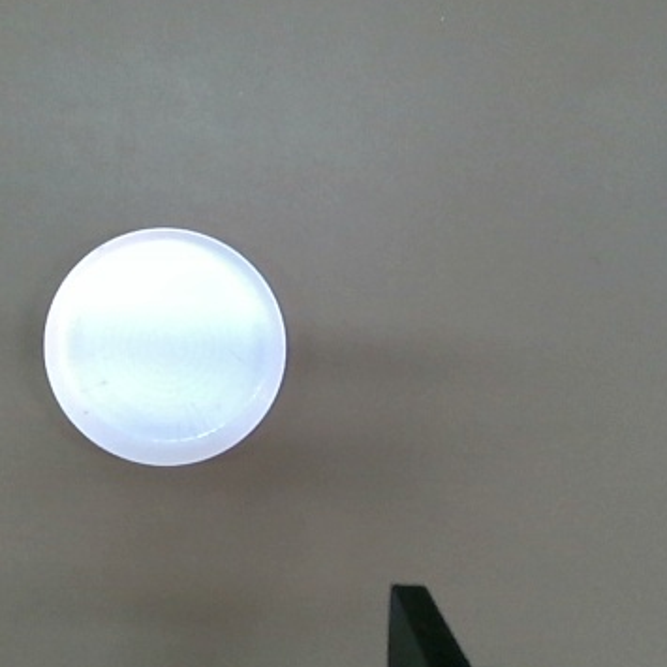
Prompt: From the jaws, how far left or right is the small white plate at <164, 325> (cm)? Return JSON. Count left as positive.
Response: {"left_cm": 3.6}

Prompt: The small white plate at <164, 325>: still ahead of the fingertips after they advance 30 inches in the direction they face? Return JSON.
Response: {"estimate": false}

